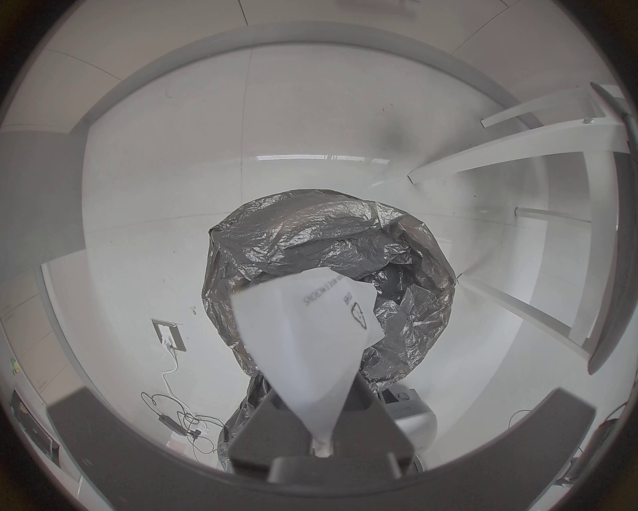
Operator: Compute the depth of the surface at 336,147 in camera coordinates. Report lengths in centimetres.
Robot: 33.2 centimetres
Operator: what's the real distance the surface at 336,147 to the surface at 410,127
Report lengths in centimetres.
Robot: 19.7 centimetres
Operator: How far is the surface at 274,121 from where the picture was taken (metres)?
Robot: 0.311 metres
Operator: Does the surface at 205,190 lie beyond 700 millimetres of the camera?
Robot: no
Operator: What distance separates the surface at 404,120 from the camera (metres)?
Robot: 0.318 metres
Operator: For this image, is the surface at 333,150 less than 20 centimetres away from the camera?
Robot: no
